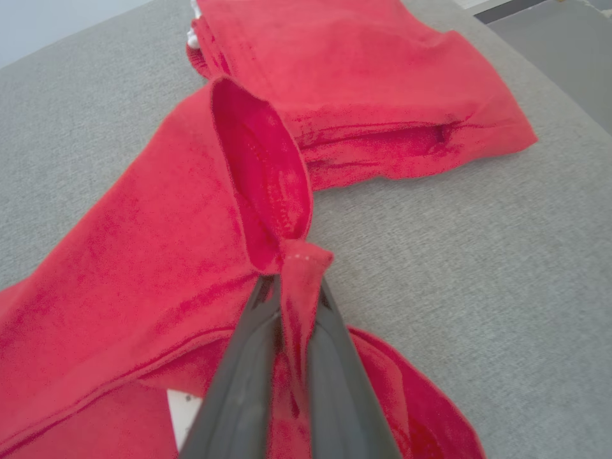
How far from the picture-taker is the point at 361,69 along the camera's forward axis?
0.584 feet

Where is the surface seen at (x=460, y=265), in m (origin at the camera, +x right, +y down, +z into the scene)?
(0.081, 0.019, 0.163)

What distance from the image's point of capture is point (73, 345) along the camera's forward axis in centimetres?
14.0

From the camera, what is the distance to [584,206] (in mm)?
175

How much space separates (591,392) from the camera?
138mm

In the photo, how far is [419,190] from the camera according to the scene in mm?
180

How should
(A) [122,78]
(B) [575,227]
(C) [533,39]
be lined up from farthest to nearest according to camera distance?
(C) [533,39], (A) [122,78], (B) [575,227]

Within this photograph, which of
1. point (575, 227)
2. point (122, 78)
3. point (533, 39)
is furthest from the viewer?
point (533, 39)

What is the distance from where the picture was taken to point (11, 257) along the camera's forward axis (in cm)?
17.7

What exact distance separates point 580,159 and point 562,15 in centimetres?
86.4

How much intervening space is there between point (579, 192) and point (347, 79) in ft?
0.49

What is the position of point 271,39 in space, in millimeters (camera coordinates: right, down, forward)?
(-19, -106, 180)

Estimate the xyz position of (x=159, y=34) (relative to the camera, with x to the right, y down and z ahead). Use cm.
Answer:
(-12.5, -16.6, 27.2)

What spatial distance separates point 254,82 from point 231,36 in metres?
0.04

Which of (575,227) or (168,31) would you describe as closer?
(575,227)

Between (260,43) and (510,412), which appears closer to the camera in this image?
(510,412)

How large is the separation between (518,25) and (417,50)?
2.648 feet

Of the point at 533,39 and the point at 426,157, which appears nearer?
the point at 426,157

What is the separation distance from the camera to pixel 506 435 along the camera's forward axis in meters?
0.14

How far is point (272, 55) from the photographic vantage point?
0.567 ft

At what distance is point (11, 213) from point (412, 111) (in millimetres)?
245

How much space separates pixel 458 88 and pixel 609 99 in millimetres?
725

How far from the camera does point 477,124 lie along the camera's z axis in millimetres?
160
